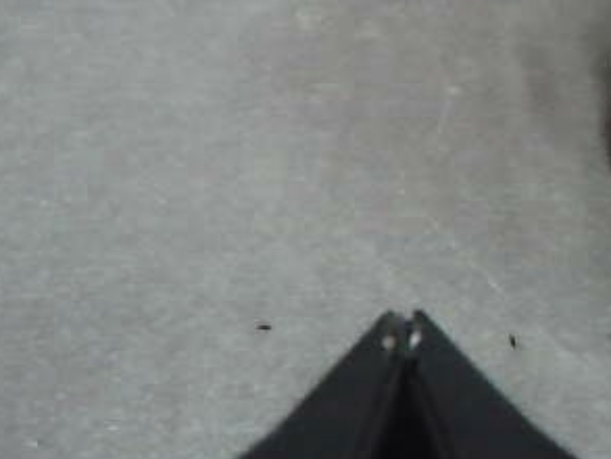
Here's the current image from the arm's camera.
What's the straight distance from the spot at pixel (199, 405) over to the spot at pixel (138, 435) (cm)? Format: JSON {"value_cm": 1.7}
Work out how far the spot at pixel (609, 351) is from the camera's viewpoint. Use cm. Format: JSON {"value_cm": 26.5}
Measure how far the spot at pixel (351, 263) and the spot at pixel (315, 353) are from each other. Use cm. Format: JSON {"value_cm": 3.8}
